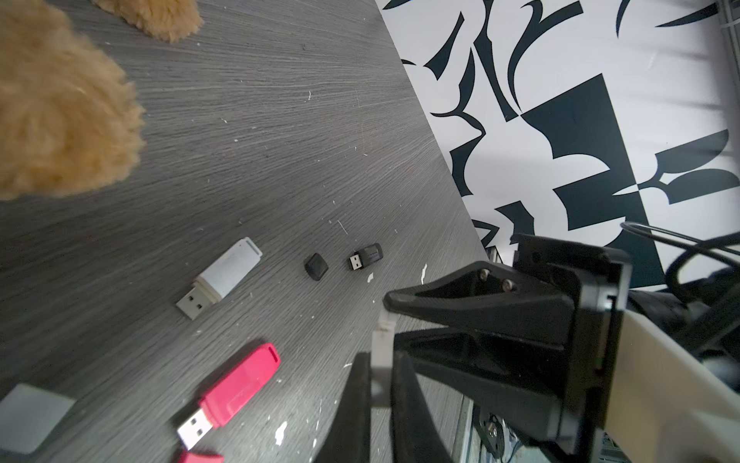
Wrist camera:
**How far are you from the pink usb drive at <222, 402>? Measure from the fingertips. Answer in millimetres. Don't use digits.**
ninety-nine millimetres

